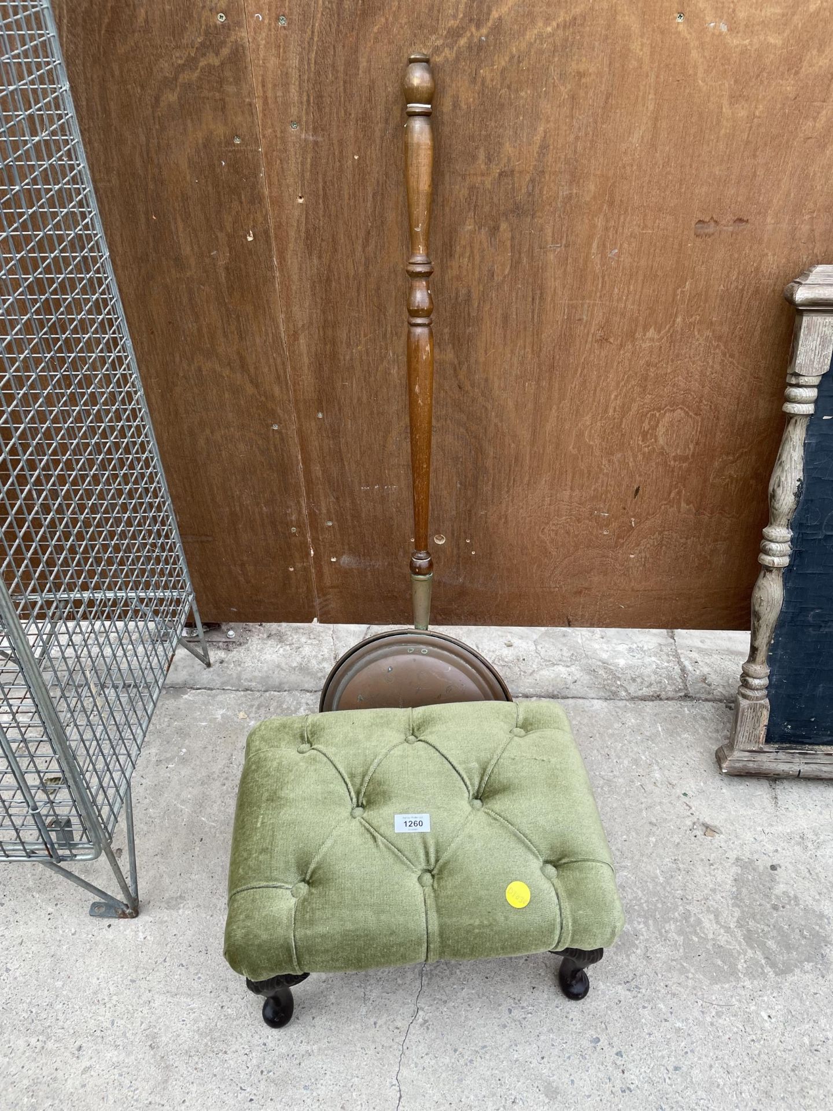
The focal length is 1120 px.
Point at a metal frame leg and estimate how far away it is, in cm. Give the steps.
Location: (126, 888)
Edges: (102, 916), (129, 788)
Apparent size = √((129 − 102)² + (916 − 788)²) = 131 px
True size ≈ 16.6 cm
Distance = focal length × true size ÷ apparent size = 1120 × 16.6 ÷ 131 = 141.9 cm
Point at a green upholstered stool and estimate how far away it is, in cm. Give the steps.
Location: (416, 846)
Edges: (232, 862), (602, 829)
Apparent size = √((602 − 232)² + (862 − 829)²) = 371 px
True size ≈ 40.2 cm
Distance = focal length × true size ÷ apparent size = 1120 × 40.2 ÷ 371 = 121.4 cm
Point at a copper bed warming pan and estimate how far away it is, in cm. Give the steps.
Location: (413, 650)
Edges: (413, 703), (422, 55)
Apparent size = √((422 − 413)² + (703 − 55)²) = 648 px
True size ≈ 85.4 cm
Distance = focal length × true size ÷ apparent size = 1120 × 85.4 ÷ 648 = 147.6 cm
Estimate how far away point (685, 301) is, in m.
1.484
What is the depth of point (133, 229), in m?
1.465
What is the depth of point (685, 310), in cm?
149.0
